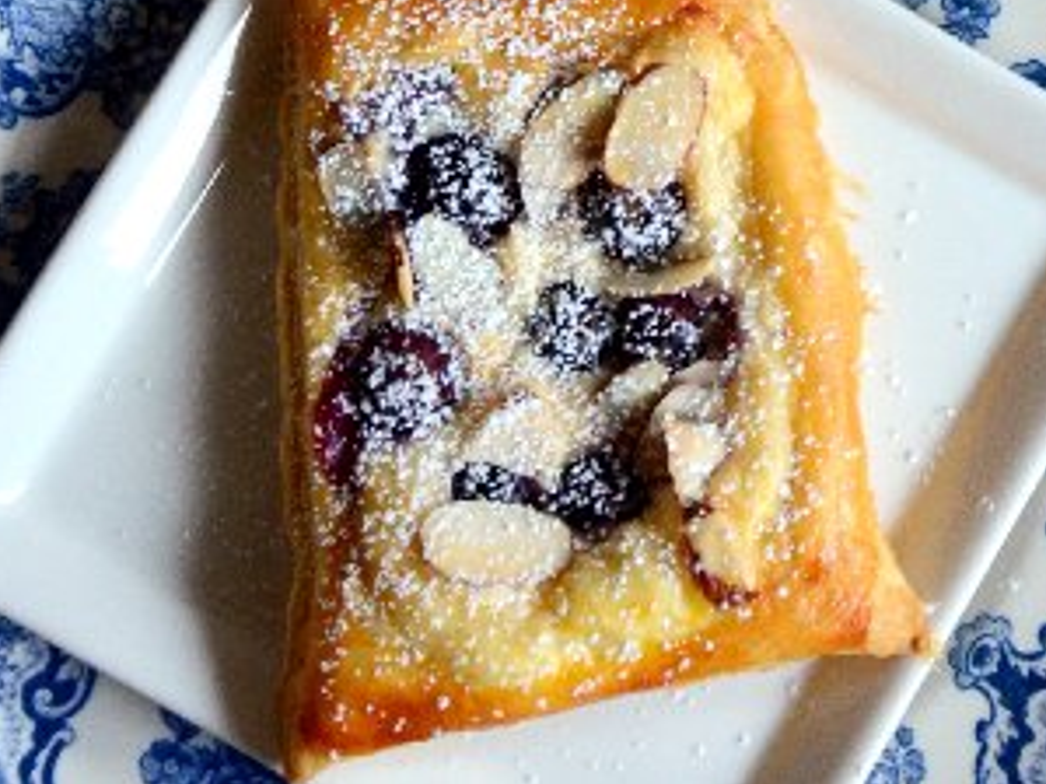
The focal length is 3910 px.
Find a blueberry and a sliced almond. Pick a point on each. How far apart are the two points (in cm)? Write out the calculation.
Blueberry: pixel (383, 393), depth ≈ 51.5 cm
Sliced almond: pixel (495, 544), depth ≈ 51.4 cm
Difference in the image plane ≈ 2.5 cm
Depth difference = 51.5 - 51.4 = 0.1 cm
Distance = √(difference in the image plane² + depth difference²) = √(2.5² + 0.1²) = 2.5 cm
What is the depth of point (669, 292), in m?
0.52
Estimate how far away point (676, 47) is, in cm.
52.0
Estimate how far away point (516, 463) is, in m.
0.52
